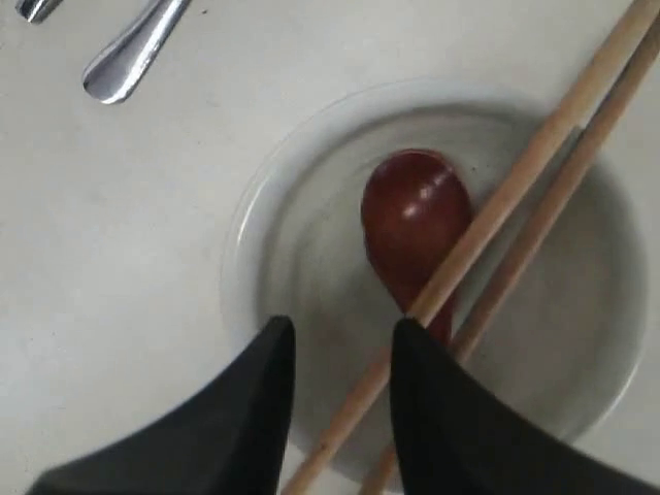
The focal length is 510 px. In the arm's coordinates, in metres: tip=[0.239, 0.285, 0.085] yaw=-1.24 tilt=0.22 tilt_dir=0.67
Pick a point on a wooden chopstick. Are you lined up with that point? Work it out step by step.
Wooden chopstick: at (581, 98)
Going straight down, the gripper lands at: (345, 280)
Offset right in the image ≈ 0.086 m
Offset up in the image ≈ 0.072 m
Image right, in the arm's axes = (cos(yaw), sin(yaw)) = (cos(-1.24), sin(-1.24)) = (0.325, -0.946)
Image up, in the arm's axes = (-sin(yaw), cos(yaw)) = (0.946, 0.325)
Move = offset right · image right + offset up · image up = 0.086 · (0.325, -0.946) + 0.072 · (0.946, 0.325) = (0.096, -0.058) m
Target = tip + move = (0.239, 0.285) + (0.096, -0.058) = (0.335, 0.227) m
Distance to move = √(0.096² + (-0.058)²) = 0.112 m
Lined up (within 0.02 m)? 0.112 ≥ 0.02, so no
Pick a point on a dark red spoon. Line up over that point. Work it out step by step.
Dark red spoon: at (416, 201)
Going straight down, the gripper lands at: (345, 280)
Offset right in the image ≈ 0.025 m
Offset up in the image ≈ 0.035 m
Image right, in the arm's axes = (cos(yaw), sin(yaw)) = (cos(-1.24), sin(-1.24)) = (0.325, -0.946)
Image up, in the arm's axes = (-sin(yaw), cos(yaw)) = (0.946, 0.325)
Move = offset right · image right + offset up · image up = 0.025 · (0.325, -0.946) + 0.035 · (0.946, 0.325) = (0.041, -0.012) m
Target = tip + move = (0.239, 0.285) + (0.041, -0.012) = (0.280, 0.273) m
Distance to move = √(0.041² + (-0.012)²) = 0.043 m
Lined up to begin with (within 0.02 m)? 0.043 ≥ 0.02, so no
